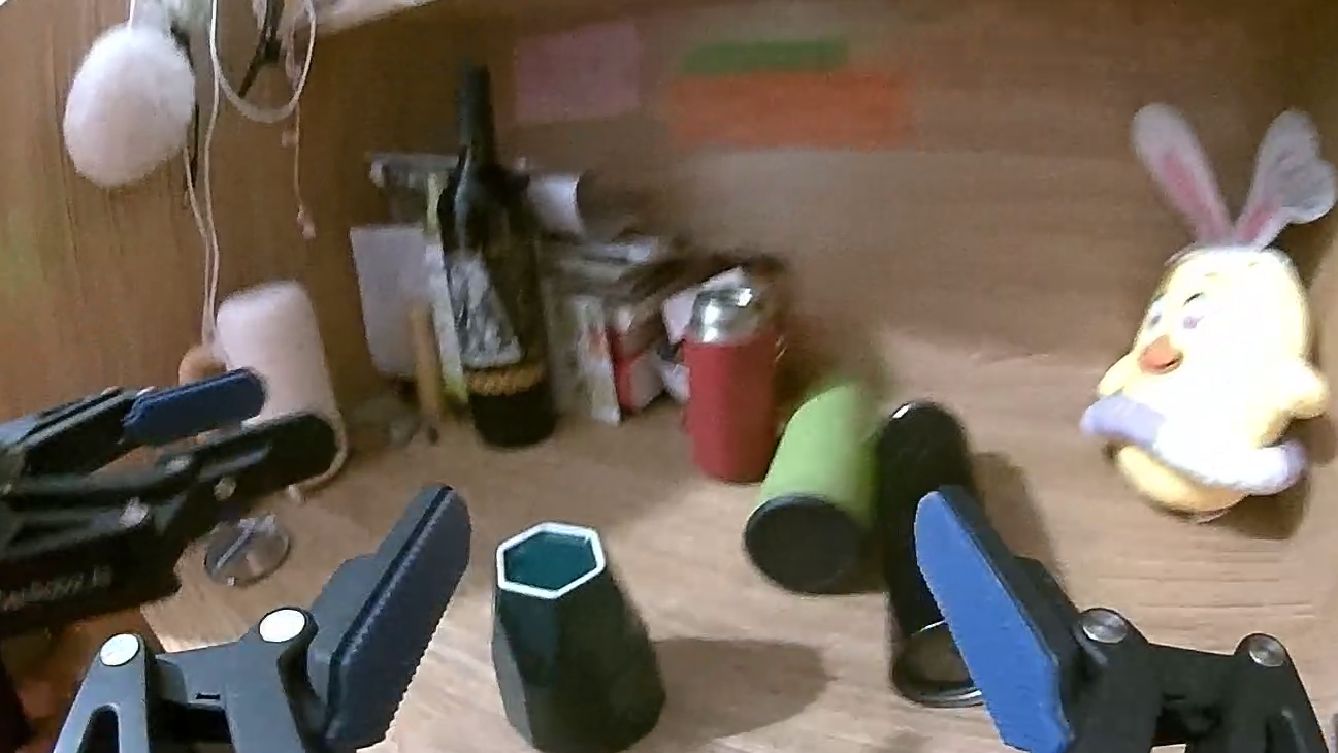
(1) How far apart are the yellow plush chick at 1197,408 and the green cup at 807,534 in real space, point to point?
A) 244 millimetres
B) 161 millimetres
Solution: A
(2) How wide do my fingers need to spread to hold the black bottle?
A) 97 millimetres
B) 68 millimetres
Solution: B
